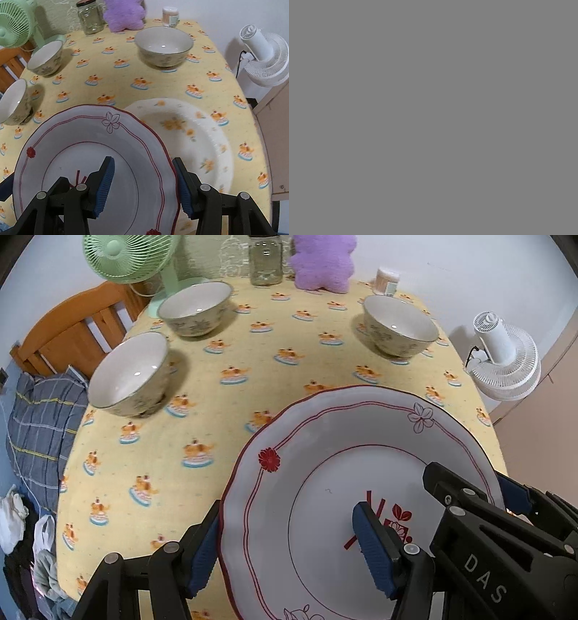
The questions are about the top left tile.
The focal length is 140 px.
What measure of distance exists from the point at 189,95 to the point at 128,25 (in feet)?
1.051

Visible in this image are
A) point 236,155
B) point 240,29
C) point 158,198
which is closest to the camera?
point 158,198

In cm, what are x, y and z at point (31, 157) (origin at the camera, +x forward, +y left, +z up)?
(11.7, 13.0, -4.3)

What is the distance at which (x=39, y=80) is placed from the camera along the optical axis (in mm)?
331

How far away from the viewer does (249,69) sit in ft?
1.540

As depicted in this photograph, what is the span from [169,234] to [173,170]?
0.051 m

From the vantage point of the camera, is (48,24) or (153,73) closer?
(153,73)

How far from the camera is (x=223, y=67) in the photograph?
321mm

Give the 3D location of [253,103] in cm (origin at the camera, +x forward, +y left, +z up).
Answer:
(106.5, -106.8, 15.0)

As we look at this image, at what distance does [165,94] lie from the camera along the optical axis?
0.278m

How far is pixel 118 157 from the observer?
0.130 meters

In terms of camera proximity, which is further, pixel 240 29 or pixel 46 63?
pixel 240 29

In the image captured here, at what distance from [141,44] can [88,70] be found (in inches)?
5.94

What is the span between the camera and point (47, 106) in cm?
28.2

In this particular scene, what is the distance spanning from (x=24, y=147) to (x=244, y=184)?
34.4cm

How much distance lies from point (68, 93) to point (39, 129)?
19.2cm

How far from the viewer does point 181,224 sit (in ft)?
0.465

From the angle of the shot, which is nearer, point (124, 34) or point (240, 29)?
point (124, 34)

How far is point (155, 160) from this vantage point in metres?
0.105

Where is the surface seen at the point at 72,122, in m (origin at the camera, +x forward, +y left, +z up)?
(0.135, 0.077, -0.004)

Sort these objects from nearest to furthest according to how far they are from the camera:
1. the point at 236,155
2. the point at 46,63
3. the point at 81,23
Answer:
the point at 236,155 < the point at 46,63 < the point at 81,23

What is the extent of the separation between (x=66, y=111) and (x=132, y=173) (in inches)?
3.72

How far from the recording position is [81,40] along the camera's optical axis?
409mm
